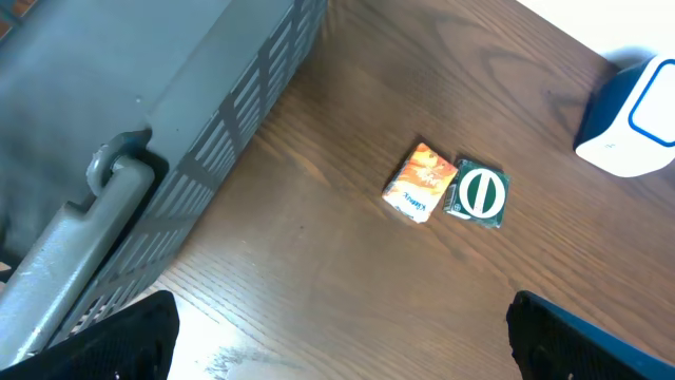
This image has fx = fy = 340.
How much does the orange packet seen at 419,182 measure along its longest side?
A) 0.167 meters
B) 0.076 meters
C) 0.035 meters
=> B
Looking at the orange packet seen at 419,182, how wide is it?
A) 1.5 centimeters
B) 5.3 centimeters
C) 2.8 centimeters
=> B
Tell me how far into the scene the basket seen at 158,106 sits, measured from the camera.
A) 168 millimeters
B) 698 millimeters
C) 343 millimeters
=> A
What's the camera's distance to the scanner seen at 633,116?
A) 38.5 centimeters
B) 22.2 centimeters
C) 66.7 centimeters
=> A
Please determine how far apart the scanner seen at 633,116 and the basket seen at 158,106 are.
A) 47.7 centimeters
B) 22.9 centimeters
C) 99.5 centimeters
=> A
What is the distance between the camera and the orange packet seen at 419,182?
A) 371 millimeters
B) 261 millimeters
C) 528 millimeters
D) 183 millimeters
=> A
